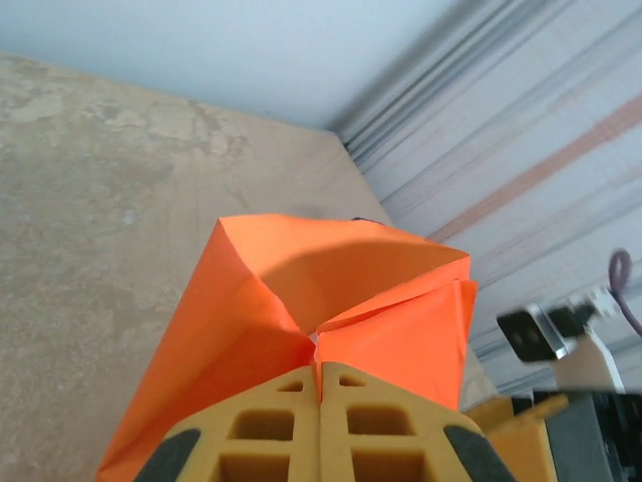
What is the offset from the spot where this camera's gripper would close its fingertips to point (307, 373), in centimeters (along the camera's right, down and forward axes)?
(-0.3, -0.5, -0.9)

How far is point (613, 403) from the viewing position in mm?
225

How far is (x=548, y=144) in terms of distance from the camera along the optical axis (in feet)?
2.062

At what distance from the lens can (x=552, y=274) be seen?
64.2 cm

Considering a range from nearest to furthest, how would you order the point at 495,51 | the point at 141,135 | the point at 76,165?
1. the point at 76,165
2. the point at 141,135
3. the point at 495,51

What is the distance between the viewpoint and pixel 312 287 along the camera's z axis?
0.579 feet

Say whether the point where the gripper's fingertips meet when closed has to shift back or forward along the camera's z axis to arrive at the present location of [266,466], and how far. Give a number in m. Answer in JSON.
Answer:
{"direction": "back", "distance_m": 0.034}

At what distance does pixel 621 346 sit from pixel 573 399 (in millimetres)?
502

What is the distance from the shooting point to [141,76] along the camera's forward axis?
434 mm

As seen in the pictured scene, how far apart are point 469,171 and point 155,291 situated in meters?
0.592

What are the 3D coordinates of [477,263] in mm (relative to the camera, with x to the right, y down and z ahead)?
(290, 45, 703)

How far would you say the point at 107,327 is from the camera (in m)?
0.244

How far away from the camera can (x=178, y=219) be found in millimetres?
337

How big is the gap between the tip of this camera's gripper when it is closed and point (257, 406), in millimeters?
25

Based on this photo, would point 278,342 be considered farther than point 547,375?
No

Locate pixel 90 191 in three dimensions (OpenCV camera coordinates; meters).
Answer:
(-0.168, -0.035, 0.289)

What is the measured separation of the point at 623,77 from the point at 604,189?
16.3 centimetres

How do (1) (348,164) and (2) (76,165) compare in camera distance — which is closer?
(2) (76,165)

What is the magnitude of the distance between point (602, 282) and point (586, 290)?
2.5 cm

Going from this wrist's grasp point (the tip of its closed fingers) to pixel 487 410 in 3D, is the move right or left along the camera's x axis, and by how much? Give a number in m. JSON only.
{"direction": "right", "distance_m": 0.123}

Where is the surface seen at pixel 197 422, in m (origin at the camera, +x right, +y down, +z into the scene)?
(-0.020, 0.031, 0.066)

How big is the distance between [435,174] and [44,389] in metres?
0.672

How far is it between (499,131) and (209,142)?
49.7 cm

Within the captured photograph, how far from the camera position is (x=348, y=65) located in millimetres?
658

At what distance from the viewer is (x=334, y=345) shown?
0.109m

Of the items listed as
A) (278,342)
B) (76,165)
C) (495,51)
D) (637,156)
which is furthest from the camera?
(495,51)

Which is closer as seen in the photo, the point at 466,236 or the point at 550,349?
the point at 550,349
